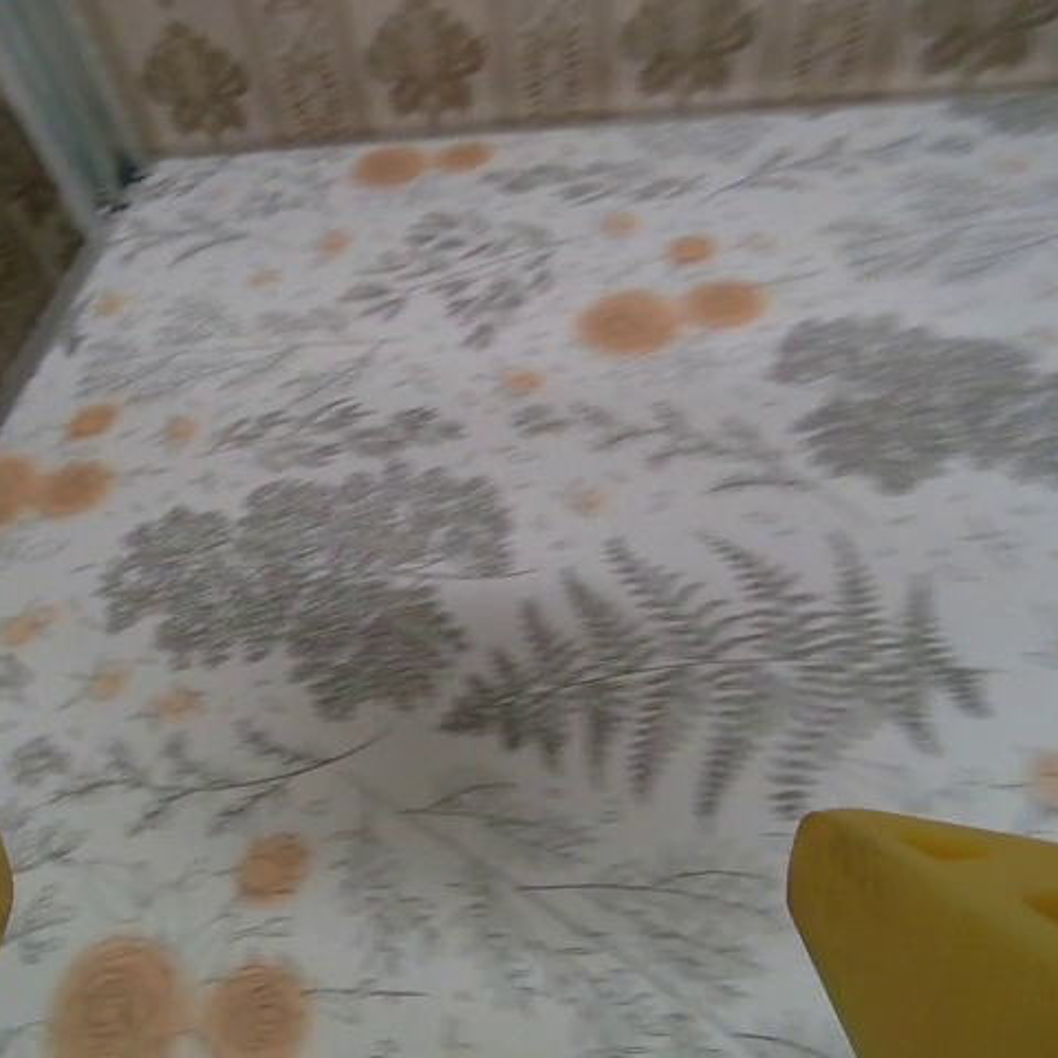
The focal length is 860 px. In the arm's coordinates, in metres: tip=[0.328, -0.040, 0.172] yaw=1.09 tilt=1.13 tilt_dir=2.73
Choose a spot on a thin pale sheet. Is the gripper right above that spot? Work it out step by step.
Thin pale sheet: at (481, 527)
Going straight down, the gripper lands at: (515, 1052)
Offset right in the image ~ 0.000 m
Offset up in the image ~ 0.164 m
Image right, in the arm's axes = (cos(yaw), sin(yaw)) = (cos(1.09), sin(1.09)) = (0.462, 0.887)
Image up, in the arm's axes = (-sin(yaw), cos(yaw)) = (-0.887, 0.462)
Move = offset right * image right + offset up * image up = 0.000 * (0.462, 0.887) + 0.164 * (-0.887, 0.462) = (-0.145, 0.076) m
New position = tip + move = (0.328, -0.040) + (-0.145, 0.076) = (0.183, 0.036) m
Distance to move = sqrt((-0.145)**2 + 0.076**2) = 0.164 m
Lined up (within 0.02 m)? 0.164 >= 0.02, so no
